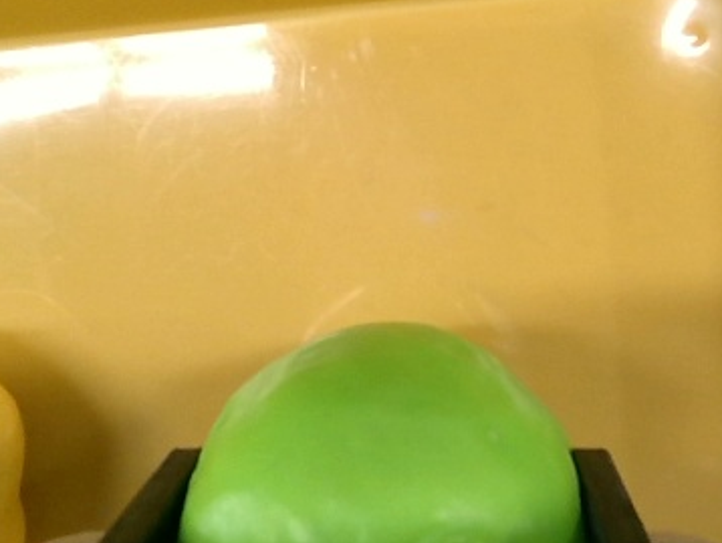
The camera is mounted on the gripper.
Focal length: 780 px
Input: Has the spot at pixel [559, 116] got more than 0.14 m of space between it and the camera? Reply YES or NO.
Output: YES.
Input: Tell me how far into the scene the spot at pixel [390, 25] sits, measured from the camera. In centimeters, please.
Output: I'd estimate 19 cm.
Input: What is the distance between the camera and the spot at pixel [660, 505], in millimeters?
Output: 194 mm or so.
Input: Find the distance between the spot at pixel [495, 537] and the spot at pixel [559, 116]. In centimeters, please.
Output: Around 11 cm.
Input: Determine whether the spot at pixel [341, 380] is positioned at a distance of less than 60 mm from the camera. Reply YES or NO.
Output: NO.
